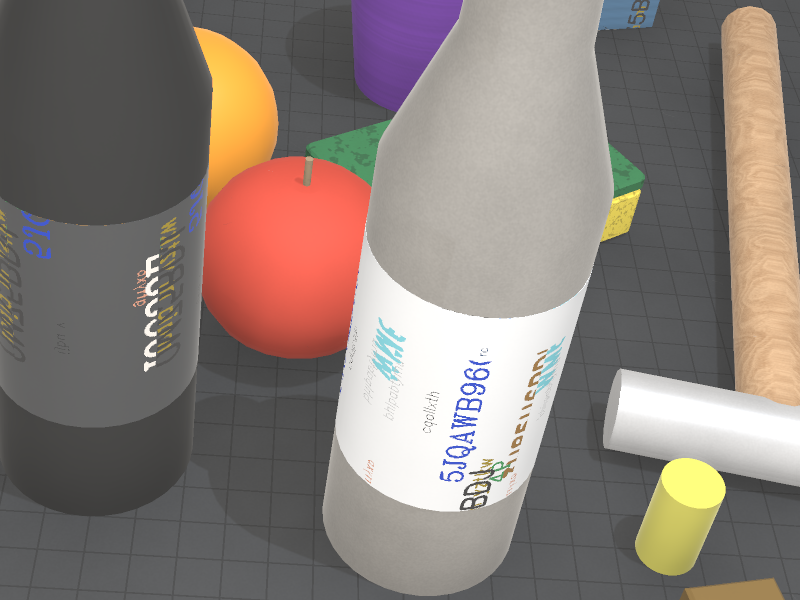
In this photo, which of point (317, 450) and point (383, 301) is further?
point (317, 450)

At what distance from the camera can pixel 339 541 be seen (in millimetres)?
439

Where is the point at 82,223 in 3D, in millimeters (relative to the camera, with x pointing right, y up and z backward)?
(-79, 19, -363)

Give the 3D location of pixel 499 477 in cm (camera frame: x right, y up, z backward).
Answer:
(2.8, -4.9, -40.5)

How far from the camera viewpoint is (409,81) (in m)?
0.600

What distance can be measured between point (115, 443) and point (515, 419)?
11.7cm

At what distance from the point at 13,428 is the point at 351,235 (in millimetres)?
119

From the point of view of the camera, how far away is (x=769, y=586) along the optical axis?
0.438 metres

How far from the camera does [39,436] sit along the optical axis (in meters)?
0.420

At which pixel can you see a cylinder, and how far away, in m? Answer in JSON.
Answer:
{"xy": [679, 516], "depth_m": 0.436}

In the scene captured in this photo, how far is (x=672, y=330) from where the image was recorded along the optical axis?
1.763ft

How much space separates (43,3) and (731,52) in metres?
0.390

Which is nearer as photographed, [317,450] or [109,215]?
[109,215]

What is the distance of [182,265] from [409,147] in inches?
3.14

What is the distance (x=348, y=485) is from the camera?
422mm

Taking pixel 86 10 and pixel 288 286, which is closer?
pixel 86 10

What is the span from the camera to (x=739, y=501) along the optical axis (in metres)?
0.480

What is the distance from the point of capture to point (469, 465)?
0.396m
